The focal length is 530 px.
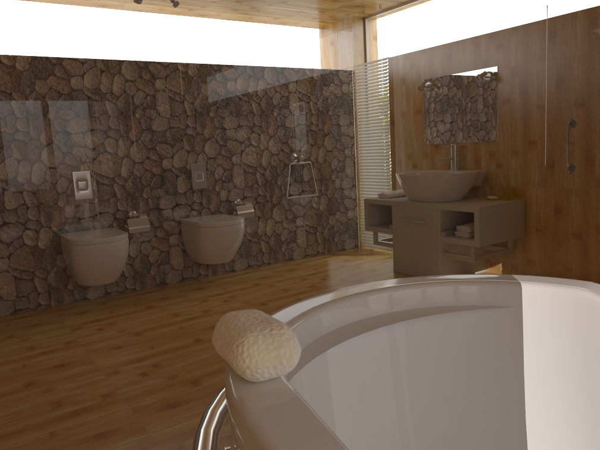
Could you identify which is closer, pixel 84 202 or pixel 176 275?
pixel 84 202

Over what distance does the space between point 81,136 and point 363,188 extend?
2.58 meters

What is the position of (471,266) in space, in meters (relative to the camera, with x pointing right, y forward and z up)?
(1.28, 3.95, -0.31)

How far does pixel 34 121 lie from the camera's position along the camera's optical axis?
354cm

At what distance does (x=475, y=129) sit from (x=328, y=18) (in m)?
1.77

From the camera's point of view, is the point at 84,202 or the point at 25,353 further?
the point at 84,202

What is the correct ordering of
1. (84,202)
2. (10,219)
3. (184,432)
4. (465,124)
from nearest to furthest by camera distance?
1. (184,432)
2. (10,219)
3. (84,202)
4. (465,124)

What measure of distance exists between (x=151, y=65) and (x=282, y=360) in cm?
366

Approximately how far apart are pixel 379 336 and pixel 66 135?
3186 millimetres

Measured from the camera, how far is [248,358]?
2.32 feet

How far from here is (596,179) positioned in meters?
2.70

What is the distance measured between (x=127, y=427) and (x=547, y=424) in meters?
1.50

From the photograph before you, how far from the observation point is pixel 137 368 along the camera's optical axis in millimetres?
2556

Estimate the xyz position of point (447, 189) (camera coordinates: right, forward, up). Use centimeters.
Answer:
(104, 375, 25)

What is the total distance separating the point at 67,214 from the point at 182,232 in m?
0.85

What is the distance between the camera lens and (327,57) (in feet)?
15.8

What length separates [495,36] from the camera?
3.73 meters

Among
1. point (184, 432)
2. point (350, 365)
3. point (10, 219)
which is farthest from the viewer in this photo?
point (10, 219)

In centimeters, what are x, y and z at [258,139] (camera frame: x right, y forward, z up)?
(-35, 449, 73)

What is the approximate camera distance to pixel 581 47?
2611 mm

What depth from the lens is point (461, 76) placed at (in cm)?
400

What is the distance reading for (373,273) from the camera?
4188 millimetres

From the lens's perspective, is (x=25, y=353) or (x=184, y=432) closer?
(x=184, y=432)
